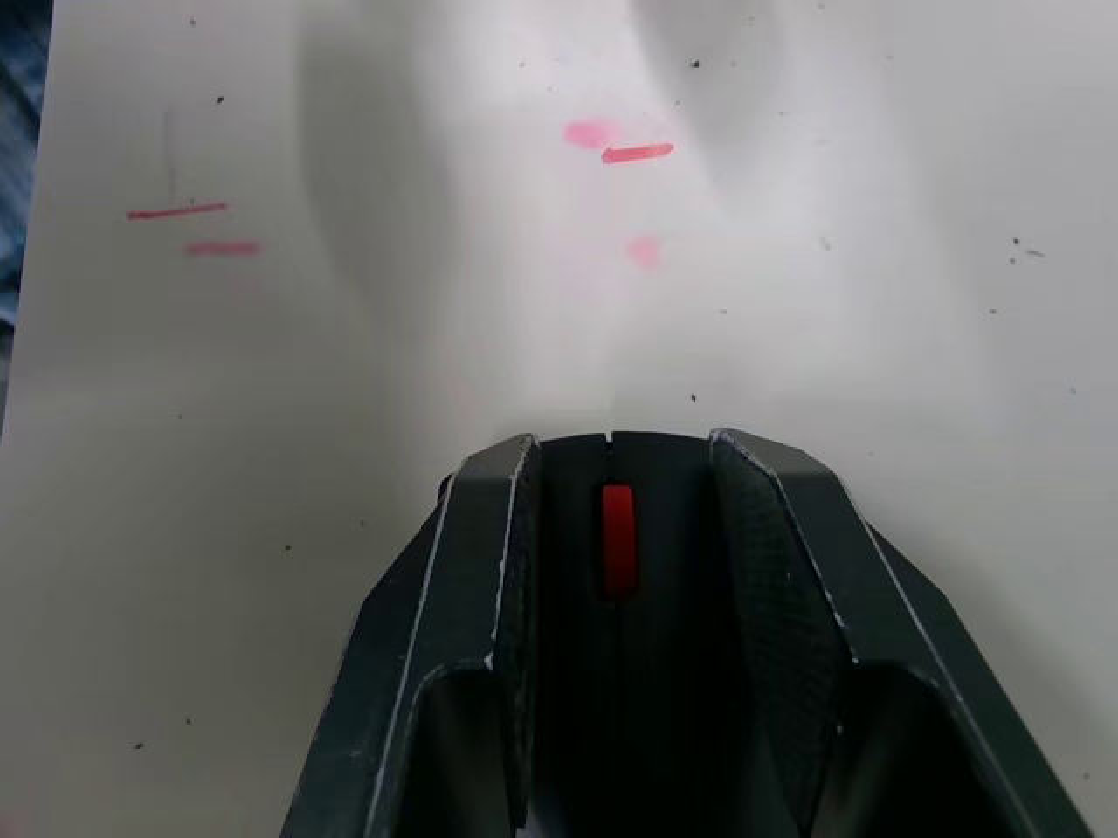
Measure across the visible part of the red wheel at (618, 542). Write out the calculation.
True size ≈ 1.5 cm
Opposite edges: (616, 484), (621, 597)
Apparent size = √((621 - 616)² + (597 - 484)²) = 113 px
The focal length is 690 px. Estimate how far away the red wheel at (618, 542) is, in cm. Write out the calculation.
Distance = focal length · true size / apparent size = 690 · 1.5 / 113 = 9.2 cm
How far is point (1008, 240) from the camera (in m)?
0.121
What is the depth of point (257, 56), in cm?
14.5
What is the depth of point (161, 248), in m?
0.134
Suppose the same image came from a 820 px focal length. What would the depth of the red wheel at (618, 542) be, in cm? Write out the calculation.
Distance = focal length · true size / apparent size = 820 · 1.5 / 113 = 10.9 cm
